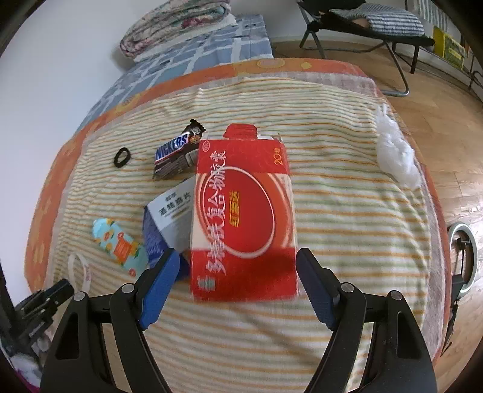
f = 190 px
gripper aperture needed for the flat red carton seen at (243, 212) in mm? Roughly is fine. 73 mm
